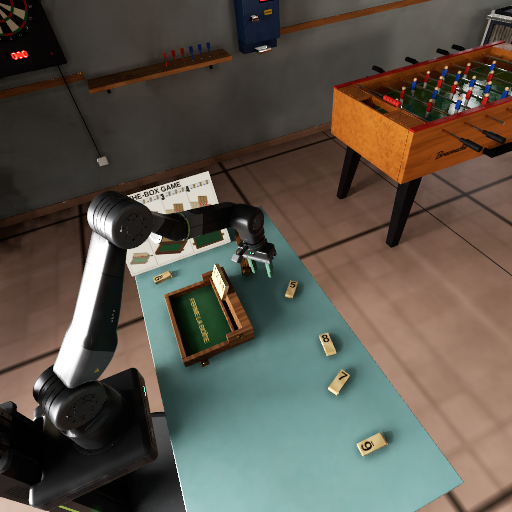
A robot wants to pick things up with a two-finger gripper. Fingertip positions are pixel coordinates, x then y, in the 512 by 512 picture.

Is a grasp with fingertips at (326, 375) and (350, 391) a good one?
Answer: Yes

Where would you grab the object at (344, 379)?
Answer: [[330, 376], [348, 387]]

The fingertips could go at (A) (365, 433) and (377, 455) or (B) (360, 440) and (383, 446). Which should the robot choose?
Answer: A

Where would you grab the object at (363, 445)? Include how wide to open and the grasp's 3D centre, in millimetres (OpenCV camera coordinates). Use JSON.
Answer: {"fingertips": [[365, 432], [378, 455]], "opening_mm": 55, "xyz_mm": [294, 475, 864]}

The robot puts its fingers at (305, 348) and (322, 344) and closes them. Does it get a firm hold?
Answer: No

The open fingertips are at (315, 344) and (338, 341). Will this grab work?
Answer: Yes

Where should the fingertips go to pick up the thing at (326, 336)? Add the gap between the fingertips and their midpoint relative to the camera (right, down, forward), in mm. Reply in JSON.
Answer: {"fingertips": [[319, 346], [336, 341]], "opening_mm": 56, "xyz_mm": [224, 276, 1068]}

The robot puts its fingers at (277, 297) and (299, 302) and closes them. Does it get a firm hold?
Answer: No

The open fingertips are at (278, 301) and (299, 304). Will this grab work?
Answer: No

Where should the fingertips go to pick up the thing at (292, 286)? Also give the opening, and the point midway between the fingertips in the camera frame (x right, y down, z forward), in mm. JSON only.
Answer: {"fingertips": [[283, 287], [299, 290]], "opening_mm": 56, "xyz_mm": [128, 120, 1232]}

